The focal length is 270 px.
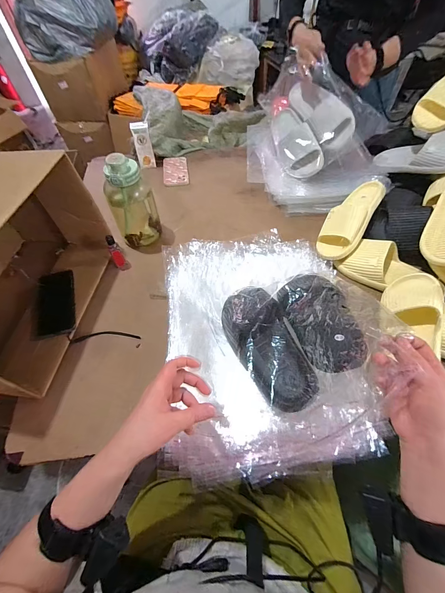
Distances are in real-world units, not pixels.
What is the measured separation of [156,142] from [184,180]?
0.21 metres

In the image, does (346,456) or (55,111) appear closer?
(346,456)

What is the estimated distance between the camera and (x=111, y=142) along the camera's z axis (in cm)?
214.8

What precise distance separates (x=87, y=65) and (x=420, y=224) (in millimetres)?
2319

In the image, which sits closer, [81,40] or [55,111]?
[81,40]

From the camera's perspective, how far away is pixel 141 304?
25.01 inches

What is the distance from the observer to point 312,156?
0.83m

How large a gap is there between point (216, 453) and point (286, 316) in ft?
0.81

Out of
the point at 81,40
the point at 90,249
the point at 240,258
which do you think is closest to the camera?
the point at 240,258

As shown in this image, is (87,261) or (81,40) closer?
(87,261)

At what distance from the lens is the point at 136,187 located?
64.3 cm

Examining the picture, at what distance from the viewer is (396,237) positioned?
0.67 meters

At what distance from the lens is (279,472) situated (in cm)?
41.0

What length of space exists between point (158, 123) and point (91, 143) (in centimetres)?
149.5

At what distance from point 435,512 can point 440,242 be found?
1.622 ft

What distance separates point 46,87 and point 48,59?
16.9 cm

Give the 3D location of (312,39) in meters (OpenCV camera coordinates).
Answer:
(0.257, -0.733, 0.786)

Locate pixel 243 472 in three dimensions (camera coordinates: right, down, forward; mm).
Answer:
(32, 267, 404)

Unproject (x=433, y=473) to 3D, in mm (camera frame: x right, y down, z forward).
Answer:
(226, 189, 287)

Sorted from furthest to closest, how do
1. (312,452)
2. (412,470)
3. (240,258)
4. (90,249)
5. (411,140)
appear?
(411,140) → (90,249) → (240,258) → (312,452) → (412,470)

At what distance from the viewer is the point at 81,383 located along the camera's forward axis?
522mm

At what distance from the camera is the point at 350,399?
0.43m

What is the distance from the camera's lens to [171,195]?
0.88m
